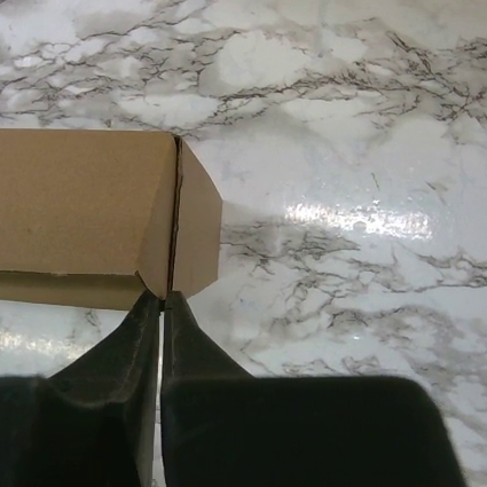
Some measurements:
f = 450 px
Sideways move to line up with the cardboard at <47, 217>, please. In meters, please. About 0.037 m to the left, I think.
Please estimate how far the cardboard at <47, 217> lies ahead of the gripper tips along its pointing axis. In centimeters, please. The cardboard at <47, 217> is 1.8 cm ahead.
